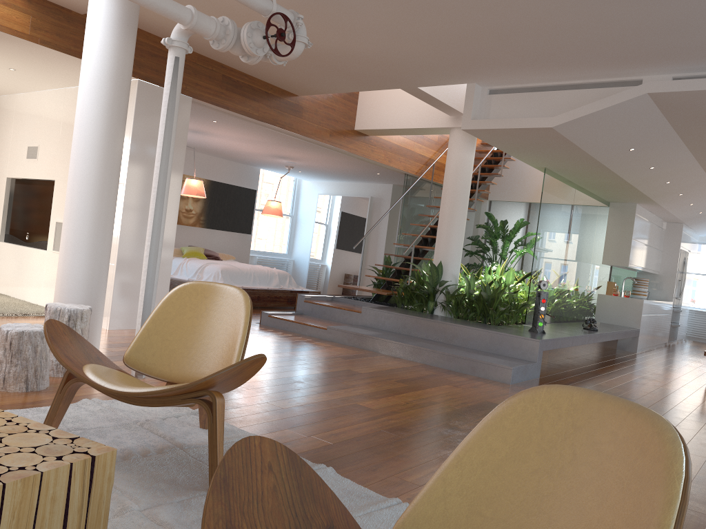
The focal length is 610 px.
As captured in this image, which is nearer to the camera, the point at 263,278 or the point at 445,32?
the point at 445,32

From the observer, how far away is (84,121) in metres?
4.11

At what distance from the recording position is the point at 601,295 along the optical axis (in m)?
9.61

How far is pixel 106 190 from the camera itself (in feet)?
13.7

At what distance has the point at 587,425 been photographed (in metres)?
1.25

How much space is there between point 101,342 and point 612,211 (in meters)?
7.82

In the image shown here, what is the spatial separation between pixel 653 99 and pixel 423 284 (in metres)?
3.25

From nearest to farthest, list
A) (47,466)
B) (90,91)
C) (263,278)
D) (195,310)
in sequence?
(47,466) → (195,310) → (90,91) → (263,278)

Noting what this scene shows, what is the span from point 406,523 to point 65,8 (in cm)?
504

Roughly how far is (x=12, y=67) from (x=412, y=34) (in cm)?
370

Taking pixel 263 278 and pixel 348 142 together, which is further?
pixel 263 278

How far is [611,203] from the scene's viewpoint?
31.5ft

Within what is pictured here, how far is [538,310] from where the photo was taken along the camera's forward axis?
643 centimetres

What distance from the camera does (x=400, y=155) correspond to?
8949mm

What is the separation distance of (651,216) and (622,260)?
1438 millimetres

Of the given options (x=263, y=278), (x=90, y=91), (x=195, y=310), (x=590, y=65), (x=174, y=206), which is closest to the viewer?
(x=195, y=310)

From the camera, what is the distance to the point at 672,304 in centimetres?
1125

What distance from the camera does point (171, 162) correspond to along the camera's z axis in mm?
3897

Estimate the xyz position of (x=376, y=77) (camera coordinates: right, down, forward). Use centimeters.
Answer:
(23, -184, 601)

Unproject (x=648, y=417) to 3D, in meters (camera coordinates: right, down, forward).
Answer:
(0.56, 0.29, 1.16)

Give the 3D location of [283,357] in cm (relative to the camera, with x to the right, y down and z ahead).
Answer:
(-60, 80, 526)

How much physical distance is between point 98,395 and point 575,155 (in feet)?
16.8

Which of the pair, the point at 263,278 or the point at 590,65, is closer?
the point at 590,65
